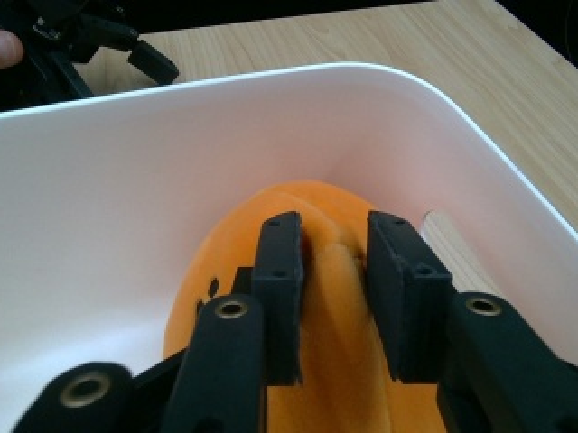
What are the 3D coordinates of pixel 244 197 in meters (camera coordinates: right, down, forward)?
(-0.021, -0.009, 0.189)

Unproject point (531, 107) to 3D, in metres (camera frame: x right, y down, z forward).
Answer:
(0.235, -0.106, 0.372)

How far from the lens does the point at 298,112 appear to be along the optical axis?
16.1 centimetres

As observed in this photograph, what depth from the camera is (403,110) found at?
0.510 feet

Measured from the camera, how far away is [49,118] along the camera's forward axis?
133 mm

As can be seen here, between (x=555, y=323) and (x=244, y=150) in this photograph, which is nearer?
(x=555, y=323)

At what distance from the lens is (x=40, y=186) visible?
0.494ft

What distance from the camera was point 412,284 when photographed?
2.79 inches

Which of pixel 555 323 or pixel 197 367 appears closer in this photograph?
pixel 197 367

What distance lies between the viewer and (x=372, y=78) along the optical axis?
0.15 meters

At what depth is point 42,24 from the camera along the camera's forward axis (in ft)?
0.87

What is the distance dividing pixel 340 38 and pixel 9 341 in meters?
0.39

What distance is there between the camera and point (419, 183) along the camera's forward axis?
16.8 centimetres

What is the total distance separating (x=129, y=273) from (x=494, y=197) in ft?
0.56

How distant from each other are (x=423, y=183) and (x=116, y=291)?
165 mm

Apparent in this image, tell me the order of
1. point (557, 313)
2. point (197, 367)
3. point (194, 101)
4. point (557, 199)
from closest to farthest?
1. point (197, 367)
2. point (557, 313)
3. point (194, 101)
4. point (557, 199)

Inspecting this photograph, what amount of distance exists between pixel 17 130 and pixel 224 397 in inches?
5.02

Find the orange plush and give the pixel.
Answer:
(327,271)
